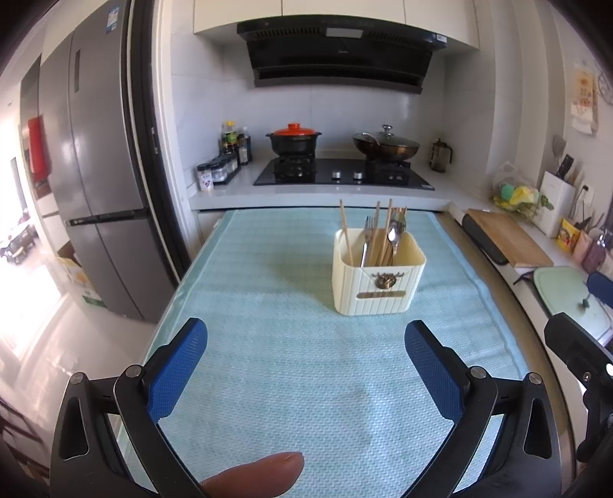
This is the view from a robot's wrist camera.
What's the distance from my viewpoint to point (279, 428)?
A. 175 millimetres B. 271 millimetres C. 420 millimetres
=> B.
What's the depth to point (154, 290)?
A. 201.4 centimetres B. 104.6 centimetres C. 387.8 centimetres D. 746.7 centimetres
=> B.
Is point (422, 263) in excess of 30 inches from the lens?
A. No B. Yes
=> A.
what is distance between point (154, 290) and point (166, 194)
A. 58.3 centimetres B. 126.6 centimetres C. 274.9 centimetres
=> A.
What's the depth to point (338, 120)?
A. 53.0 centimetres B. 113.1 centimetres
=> B.
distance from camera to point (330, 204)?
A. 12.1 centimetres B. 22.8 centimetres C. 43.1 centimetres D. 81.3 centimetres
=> D.
